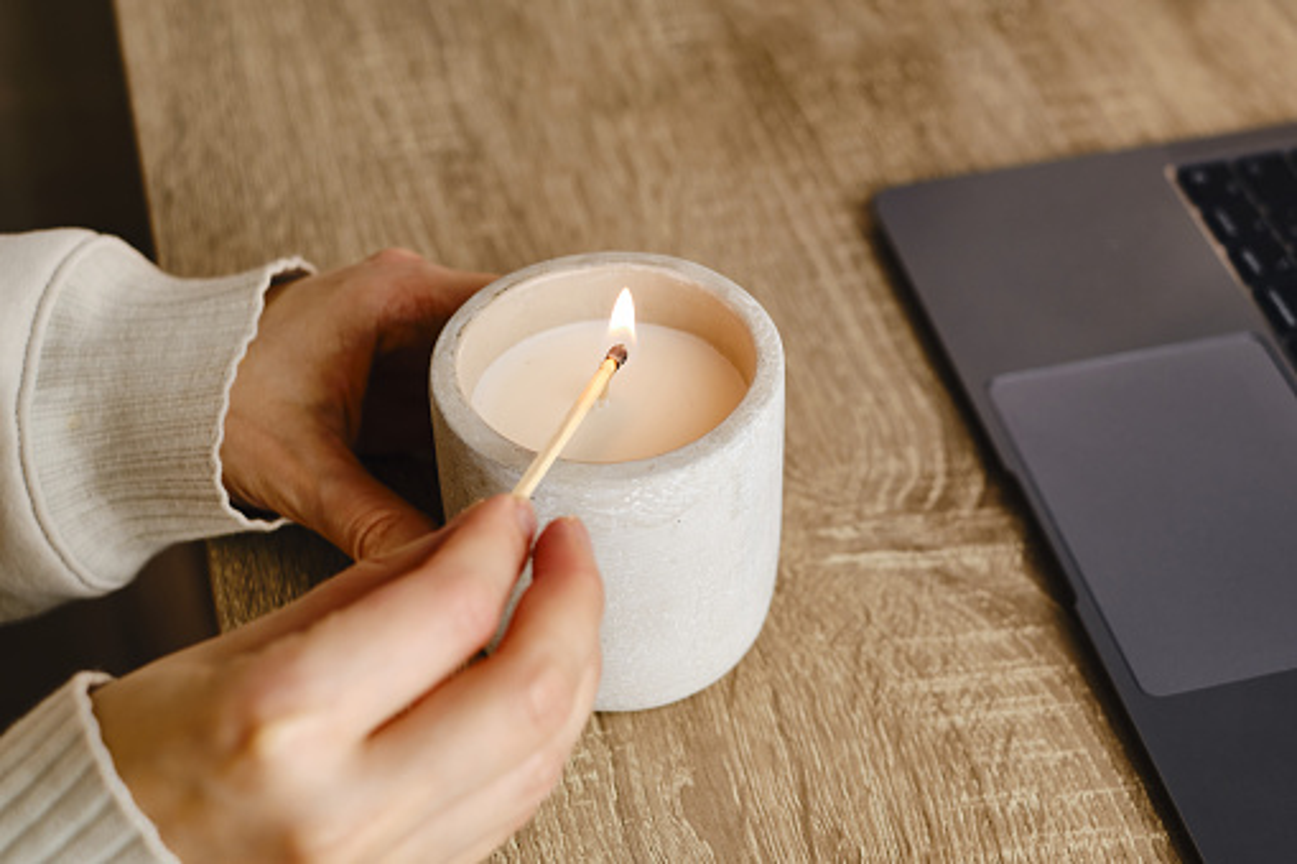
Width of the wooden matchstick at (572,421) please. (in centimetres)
about 0.3 centimetres
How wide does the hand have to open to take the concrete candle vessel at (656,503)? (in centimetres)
about 7.8 centimetres
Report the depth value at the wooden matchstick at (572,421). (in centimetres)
about 38.1 centimetres
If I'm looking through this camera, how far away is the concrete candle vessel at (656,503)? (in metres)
about 0.386 metres
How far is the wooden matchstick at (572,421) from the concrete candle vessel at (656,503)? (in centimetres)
about 2.5 centimetres
